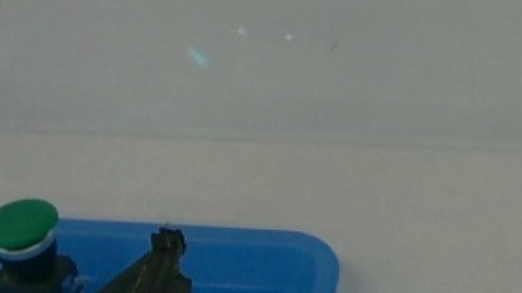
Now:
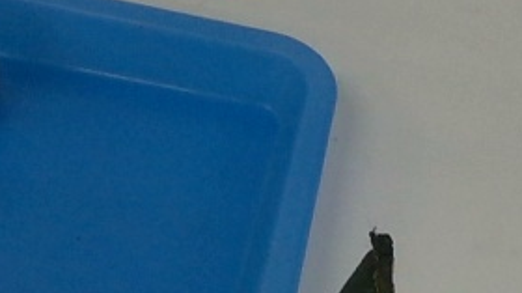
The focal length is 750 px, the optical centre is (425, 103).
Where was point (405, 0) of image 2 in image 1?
[396, 192]
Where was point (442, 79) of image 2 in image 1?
[430, 249]
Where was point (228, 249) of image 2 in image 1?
out of view
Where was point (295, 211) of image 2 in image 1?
out of view
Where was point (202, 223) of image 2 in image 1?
out of view
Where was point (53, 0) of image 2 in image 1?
[123, 232]
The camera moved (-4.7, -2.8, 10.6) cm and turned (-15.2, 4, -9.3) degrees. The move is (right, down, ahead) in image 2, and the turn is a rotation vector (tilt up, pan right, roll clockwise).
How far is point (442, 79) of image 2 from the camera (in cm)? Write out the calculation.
Same point in image 1: (430, 249)
Lens distortion: small
Without the rotation = (430, 249) rotated by (15.2, -4, 9.3) degrees = (371, 44)
Parallax in x = 371 − 442 = -71 px
Pixels from centre = 371 − 425 = -54 px
Depth = (focal length × move right − pixels from centre × move ahead) / parallax = (750 × (-4.7) − (-54) × 10.6) / (-71) = (-3525 − (-572.4)) / (-71) = -2952.6 / (-71) = 41.6 cm
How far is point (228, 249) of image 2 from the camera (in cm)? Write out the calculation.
Same point in image 1: out of view, so can't triangulate
Depth by eye ≈ 30.7 cm
